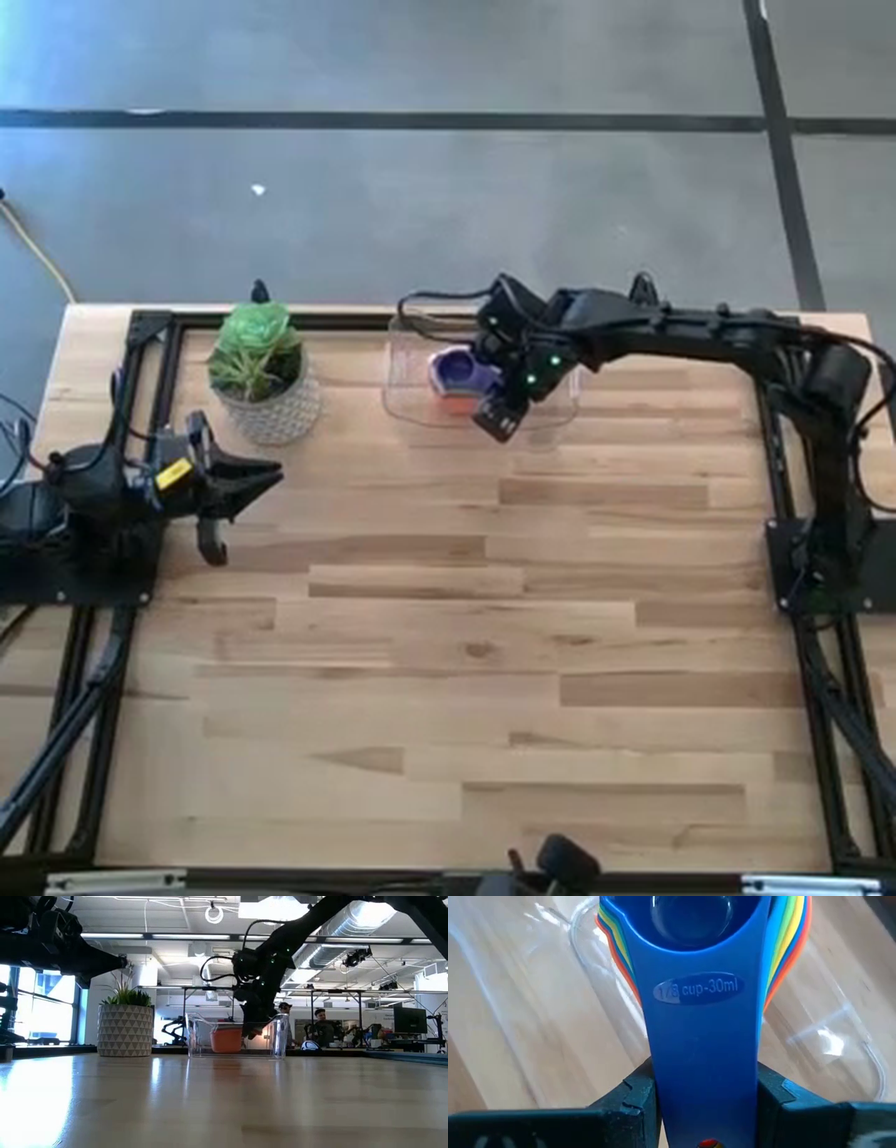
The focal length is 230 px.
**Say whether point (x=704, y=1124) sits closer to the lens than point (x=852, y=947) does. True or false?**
True

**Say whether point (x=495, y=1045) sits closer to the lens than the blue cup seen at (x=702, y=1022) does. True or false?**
False

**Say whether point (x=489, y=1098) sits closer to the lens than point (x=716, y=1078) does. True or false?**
False

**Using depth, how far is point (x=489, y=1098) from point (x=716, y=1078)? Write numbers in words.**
Eight inches

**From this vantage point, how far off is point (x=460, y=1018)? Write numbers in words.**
Seven inches

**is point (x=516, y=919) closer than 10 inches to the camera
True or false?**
True

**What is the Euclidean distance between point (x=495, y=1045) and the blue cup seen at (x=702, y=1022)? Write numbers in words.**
Eight inches

